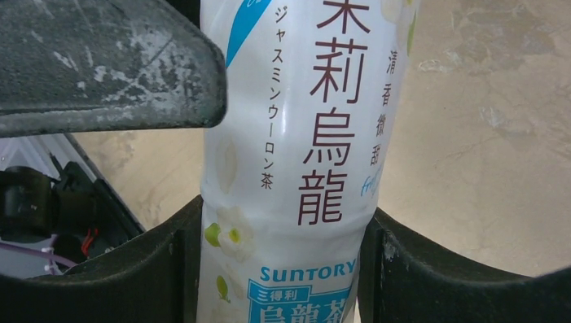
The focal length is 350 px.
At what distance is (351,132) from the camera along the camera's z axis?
0.269 feet

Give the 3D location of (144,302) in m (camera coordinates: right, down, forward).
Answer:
(-0.029, 0.029, 0.071)

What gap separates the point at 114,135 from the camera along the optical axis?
55.2 centimetres

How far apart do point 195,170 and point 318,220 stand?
0.40 metres

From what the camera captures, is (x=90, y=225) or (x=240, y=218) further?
(x=90, y=225)

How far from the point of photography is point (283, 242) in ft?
0.28

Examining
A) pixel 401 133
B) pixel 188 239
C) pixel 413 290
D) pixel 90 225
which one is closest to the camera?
pixel 413 290

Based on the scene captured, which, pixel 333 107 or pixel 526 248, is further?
pixel 526 248

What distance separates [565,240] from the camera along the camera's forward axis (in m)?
0.29

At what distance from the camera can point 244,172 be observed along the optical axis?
0.08 meters

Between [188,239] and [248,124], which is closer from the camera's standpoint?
[248,124]

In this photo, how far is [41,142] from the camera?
0.62 m

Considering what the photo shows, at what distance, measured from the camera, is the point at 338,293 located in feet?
0.32

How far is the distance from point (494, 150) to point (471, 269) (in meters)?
0.30

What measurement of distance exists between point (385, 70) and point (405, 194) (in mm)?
290

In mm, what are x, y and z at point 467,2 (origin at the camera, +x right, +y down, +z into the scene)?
(185, -161, 355)

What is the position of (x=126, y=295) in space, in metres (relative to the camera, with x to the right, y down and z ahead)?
(-0.029, 0.024, 0.062)

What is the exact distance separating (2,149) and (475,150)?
811 mm

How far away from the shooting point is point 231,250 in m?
0.09

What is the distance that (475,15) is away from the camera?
0.35 m

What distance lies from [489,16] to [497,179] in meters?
0.16

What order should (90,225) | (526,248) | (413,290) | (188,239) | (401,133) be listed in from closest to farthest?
(413,290) < (188,239) < (526,248) < (401,133) < (90,225)

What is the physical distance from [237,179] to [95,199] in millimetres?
522
